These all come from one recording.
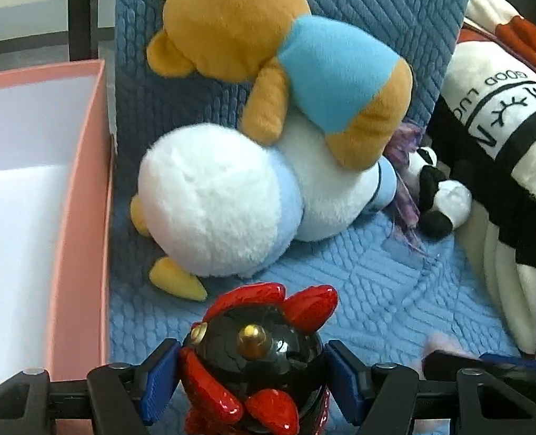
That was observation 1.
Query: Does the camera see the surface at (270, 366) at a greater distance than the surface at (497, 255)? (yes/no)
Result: No
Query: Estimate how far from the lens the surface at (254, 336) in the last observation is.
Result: Its depth is about 4.7 in.
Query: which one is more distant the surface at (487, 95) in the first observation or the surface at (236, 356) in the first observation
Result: It would be the surface at (487, 95) in the first observation.
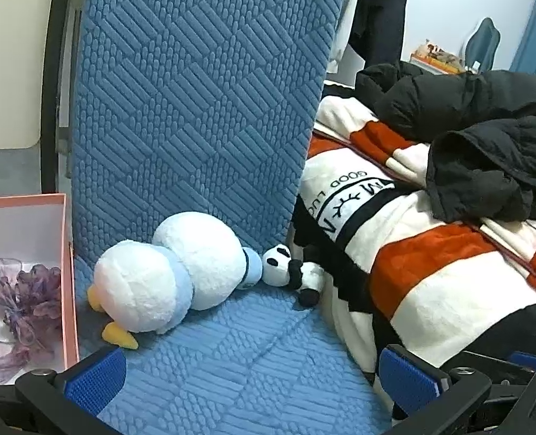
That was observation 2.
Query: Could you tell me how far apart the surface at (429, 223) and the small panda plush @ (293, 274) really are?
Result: Estimated: 9.3 in.
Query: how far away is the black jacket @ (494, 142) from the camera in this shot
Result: The black jacket @ (494, 142) sits about 25.9 in away.
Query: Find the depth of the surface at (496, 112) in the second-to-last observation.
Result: About 13.9 in from the camera.
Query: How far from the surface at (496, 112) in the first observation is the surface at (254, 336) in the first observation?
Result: ~14.6 in
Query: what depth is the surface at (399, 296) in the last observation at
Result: Depth: 20.1 in.
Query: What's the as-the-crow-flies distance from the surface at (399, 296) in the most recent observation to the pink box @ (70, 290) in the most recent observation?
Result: It's about 16.5 in.
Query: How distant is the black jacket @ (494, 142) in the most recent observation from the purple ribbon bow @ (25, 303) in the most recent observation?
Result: That's roughly 32.3 in.
